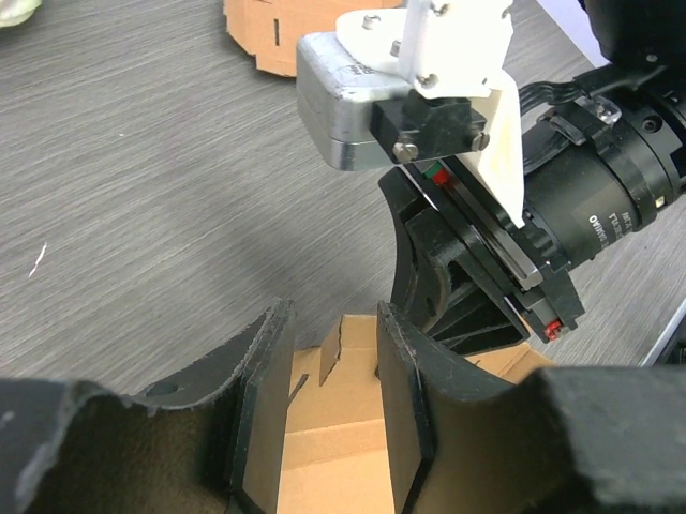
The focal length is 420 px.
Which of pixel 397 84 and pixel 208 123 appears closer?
pixel 397 84

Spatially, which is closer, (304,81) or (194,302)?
(304,81)

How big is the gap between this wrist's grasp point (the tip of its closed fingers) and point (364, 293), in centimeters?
19.8

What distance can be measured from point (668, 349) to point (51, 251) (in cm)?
56.0

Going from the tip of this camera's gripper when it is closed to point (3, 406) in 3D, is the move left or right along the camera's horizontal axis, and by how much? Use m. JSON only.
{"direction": "left", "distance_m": 0.023}

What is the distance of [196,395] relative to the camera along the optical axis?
6.7 centimetres

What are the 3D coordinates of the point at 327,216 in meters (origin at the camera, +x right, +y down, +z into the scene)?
(-0.014, -0.036, 0.359)

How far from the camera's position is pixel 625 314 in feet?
1.41

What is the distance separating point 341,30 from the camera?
0.11m

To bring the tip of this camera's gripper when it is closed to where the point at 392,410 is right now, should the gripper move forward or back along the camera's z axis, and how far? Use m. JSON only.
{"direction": "back", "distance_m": 0.045}

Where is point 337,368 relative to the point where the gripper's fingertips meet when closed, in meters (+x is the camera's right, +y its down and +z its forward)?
(0.000, 0.035, 0.054)

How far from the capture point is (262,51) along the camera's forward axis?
0.39 metres

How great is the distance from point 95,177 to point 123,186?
0.066ft

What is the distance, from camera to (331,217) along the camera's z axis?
1.182ft

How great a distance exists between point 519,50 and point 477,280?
501mm

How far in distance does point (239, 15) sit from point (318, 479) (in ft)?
1.30

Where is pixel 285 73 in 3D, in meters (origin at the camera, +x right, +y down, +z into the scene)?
(-0.053, -0.169, 0.381)

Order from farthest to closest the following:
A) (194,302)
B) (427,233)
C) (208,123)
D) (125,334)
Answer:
(208,123)
(194,302)
(125,334)
(427,233)

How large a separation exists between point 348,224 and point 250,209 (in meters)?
0.08

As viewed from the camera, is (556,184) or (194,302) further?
(194,302)

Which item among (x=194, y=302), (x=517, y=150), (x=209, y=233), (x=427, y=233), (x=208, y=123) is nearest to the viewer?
(x=517, y=150)

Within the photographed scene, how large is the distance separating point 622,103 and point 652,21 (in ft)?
0.10

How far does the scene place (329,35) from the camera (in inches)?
4.47

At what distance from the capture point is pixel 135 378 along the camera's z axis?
10.72 inches

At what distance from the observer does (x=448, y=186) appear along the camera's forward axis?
0.484ft

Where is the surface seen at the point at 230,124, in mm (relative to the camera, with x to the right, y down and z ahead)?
(-97, -115, 360)

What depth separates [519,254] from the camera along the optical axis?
0.13m
